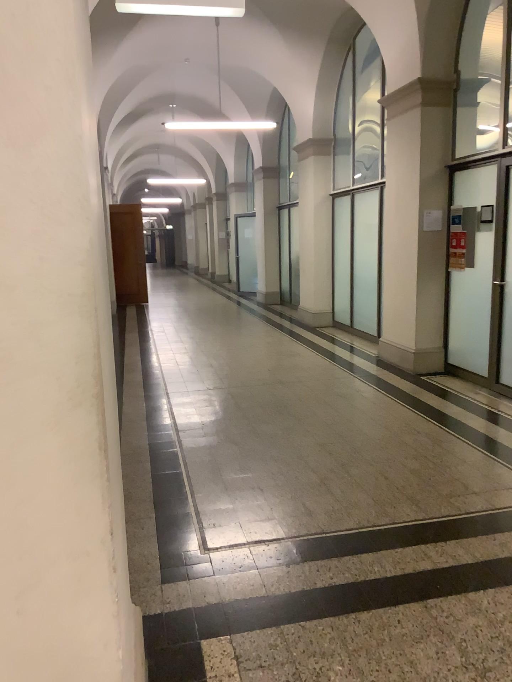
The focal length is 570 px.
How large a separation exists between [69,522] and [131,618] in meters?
0.57

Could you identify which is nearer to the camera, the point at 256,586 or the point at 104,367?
the point at 104,367

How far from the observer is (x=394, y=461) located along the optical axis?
3.81m

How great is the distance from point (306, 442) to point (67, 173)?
3.44 metres

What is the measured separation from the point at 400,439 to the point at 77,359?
3497 millimetres

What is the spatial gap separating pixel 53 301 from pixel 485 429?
3973 millimetres

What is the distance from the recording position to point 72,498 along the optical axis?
1.10m

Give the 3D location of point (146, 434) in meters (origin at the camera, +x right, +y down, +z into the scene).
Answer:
(-0.84, 0.78, 4.39)

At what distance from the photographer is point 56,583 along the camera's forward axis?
1.11m

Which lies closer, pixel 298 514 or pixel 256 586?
pixel 256 586

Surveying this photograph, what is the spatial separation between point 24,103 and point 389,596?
226cm

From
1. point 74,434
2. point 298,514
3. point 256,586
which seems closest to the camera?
point 74,434

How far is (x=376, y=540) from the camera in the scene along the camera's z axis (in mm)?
2816

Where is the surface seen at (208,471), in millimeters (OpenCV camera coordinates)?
(-304, 898, 3688)

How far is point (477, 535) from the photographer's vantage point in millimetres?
2838

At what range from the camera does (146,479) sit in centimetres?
359

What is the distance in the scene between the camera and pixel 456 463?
373 centimetres

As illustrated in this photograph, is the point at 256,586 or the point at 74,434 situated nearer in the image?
the point at 74,434

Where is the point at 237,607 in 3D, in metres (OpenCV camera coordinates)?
(-0.07, 1.13, 2.34)

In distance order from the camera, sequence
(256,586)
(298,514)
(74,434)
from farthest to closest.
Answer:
(298,514), (256,586), (74,434)

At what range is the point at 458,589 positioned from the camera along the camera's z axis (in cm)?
243

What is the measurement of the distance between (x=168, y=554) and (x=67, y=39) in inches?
92.0

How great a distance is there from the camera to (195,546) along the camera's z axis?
2.79 m
